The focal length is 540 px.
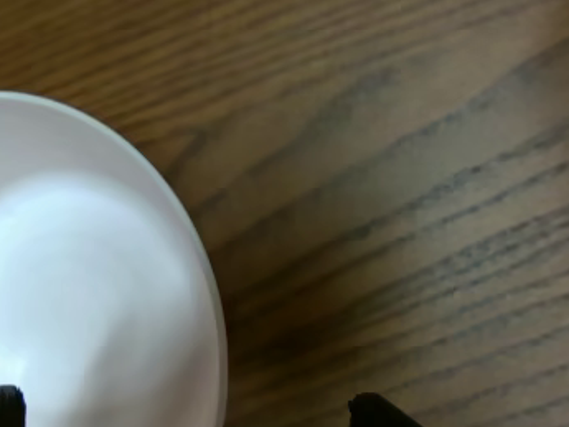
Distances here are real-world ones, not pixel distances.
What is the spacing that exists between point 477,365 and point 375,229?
43 millimetres

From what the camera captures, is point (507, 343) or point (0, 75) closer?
point (507, 343)

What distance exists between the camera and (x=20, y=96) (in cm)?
13.0

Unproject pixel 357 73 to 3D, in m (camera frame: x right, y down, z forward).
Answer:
(0.019, -0.039, 0.156)

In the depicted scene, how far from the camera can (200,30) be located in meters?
0.162

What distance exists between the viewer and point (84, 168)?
151 millimetres

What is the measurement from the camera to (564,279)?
146mm

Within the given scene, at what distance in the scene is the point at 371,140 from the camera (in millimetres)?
154

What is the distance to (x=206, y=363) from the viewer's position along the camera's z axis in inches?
6.05

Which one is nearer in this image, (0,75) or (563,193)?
(563,193)

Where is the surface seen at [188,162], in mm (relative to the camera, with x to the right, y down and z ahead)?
(-29, -15, 159)

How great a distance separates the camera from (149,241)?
156 millimetres

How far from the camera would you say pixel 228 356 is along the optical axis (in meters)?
0.153

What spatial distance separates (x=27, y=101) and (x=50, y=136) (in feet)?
0.043

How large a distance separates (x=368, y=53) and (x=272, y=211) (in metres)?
0.051

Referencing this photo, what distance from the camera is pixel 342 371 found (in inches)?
5.89

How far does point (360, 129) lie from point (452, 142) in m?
0.024

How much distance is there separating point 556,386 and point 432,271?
4.0cm

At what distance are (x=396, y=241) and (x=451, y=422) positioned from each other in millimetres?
49

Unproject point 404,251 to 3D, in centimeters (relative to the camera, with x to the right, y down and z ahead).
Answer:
(3.1, 1.0, 15.0)
